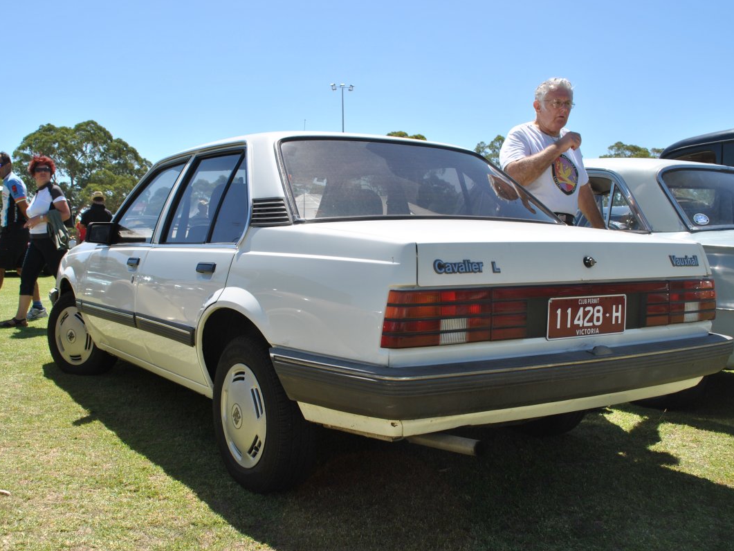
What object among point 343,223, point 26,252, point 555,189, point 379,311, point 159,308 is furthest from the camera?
point 26,252

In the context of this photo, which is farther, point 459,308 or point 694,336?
point 694,336

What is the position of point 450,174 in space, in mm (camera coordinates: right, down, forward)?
(406, -494, 3126)

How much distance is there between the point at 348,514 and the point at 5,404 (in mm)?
2538

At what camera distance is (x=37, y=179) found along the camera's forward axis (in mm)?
6718

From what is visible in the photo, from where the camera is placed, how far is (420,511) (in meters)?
2.55

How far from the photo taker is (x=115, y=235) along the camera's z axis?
398 cm

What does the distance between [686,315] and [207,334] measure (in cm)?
210

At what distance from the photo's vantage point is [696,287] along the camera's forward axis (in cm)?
276

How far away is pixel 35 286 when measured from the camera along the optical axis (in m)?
7.19

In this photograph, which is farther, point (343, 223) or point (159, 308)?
point (159, 308)

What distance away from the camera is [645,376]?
248 cm

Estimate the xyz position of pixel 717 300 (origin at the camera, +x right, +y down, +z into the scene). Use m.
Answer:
(1.99, 0.14, 3.72)

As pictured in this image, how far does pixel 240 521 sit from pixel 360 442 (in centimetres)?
101

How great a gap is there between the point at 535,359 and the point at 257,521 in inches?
47.4

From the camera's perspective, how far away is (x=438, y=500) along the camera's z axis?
2654 mm

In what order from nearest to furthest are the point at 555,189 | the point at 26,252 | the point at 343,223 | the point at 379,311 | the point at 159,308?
the point at 379,311
the point at 343,223
the point at 159,308
the point at 555,189
the point at 26,252

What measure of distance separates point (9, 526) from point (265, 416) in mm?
1029

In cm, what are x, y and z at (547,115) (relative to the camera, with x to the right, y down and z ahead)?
(118, -105, 424)

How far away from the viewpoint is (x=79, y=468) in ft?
9.50

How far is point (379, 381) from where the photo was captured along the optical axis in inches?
78.4

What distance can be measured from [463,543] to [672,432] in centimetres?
198

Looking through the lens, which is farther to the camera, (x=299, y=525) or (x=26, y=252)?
(x=26, y=252)
